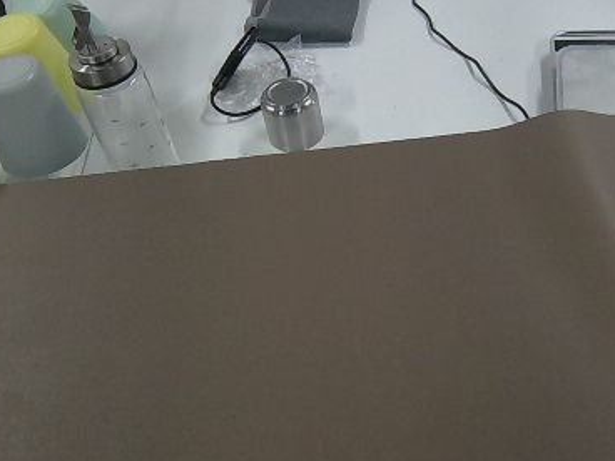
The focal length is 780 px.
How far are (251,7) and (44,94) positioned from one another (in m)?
0.38

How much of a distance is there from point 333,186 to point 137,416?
220 millimetres

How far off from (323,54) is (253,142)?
161mm

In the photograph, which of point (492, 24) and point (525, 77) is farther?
point (492, 24)

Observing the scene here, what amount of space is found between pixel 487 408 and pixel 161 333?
21.8cm

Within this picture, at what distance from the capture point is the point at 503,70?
82.4cm

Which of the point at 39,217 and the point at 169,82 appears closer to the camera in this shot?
the point at 39,217

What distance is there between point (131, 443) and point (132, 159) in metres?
0.29

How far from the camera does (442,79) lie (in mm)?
830

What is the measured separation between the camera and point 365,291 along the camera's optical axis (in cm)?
51.7

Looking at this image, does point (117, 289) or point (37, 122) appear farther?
point (37, 122)

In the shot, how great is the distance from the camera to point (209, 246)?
569mm

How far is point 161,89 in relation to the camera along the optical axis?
89.2cm

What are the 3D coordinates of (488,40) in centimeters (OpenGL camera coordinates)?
(20.4, 21.4, -86.5)

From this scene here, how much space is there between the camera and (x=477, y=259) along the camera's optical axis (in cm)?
52.0

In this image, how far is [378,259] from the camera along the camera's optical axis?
0.54 metres

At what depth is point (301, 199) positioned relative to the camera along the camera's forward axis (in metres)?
0.59

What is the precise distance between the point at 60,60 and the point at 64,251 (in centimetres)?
20.7

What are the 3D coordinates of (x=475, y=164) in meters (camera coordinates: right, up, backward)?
(0.128, 0.050, -0.583)

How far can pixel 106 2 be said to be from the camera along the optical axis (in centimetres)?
104.2

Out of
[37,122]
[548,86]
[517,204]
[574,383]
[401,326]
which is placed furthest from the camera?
[548,86]

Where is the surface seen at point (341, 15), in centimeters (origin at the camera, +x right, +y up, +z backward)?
(4.0, 25.0, -91.0)

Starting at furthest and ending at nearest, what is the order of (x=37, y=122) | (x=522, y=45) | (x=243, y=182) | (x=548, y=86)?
(x=522, y=45) → (x=548, y=86) → (x=37, y=122) → (x=243, y=182)
